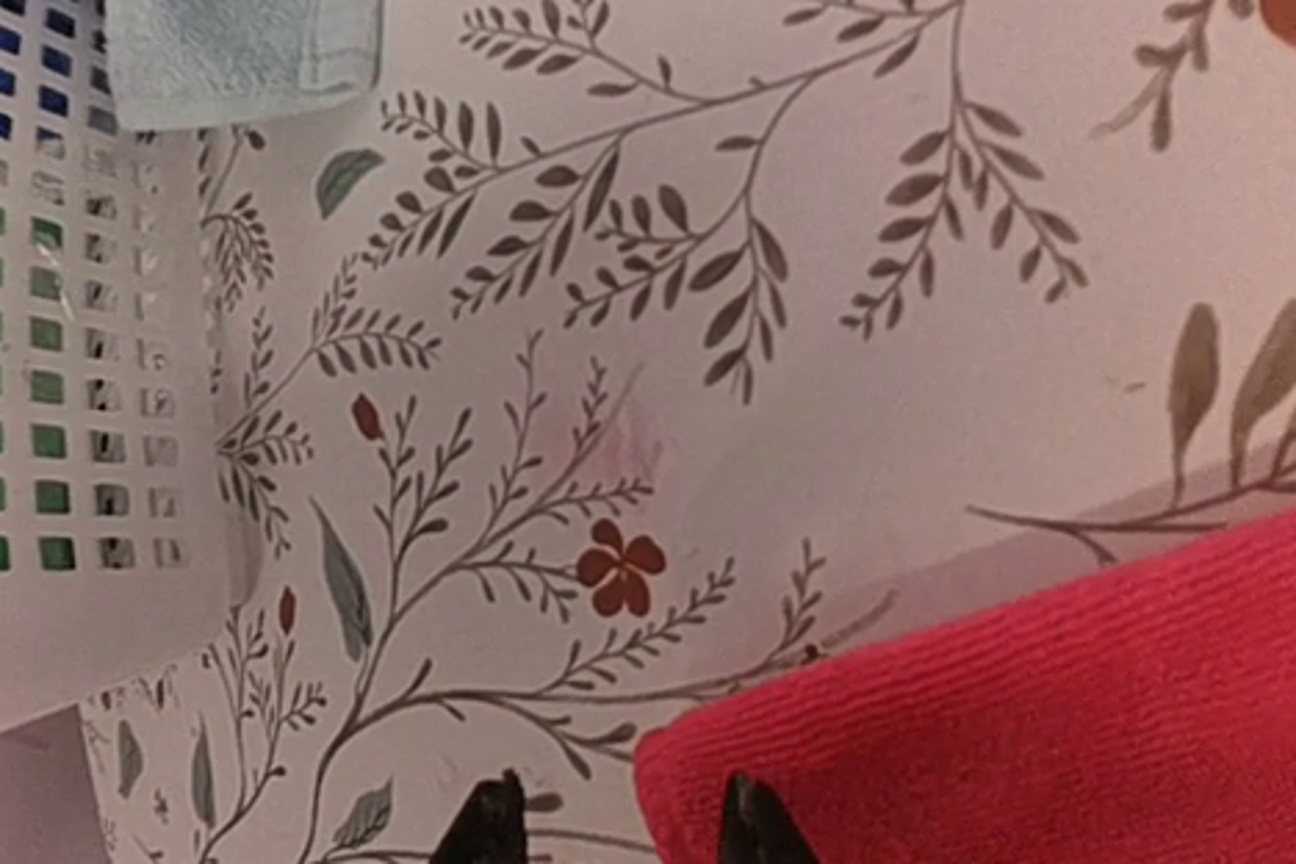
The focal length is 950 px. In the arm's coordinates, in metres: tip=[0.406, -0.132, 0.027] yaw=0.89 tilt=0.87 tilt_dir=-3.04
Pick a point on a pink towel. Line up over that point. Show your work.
Pink towel: pixel (1197, 782)
Going straight down, the gripper lands at: (685, 792)
Error right in the image ≈ 0.057 m
Error up in the image ≈ 0.008 m
Image right, in the arm's axes = (cos(yaw), sin(yaw)) = (cos(0.89), sin(0.89)) = (0.629, 0.777)
Image up, in the arm's axes = (-sin(yaw), cos(yaw)) = (-0.777, 0.629)
Move = error right × image right + error up × image up = 0.057 × (0.629, 0.777) + 0.008 × (-0.777, 0.629) = (0.030, 0.049) m
New position = tip + move = (0.406, -0.132) + (0.030, 0.049) = (0.436, -0.083) m
Length of the move = √(0.030² + 0.049²) = 0.057 m
Already lined up (within 0.02 m)? 0.057 ≥ 0.02, so no
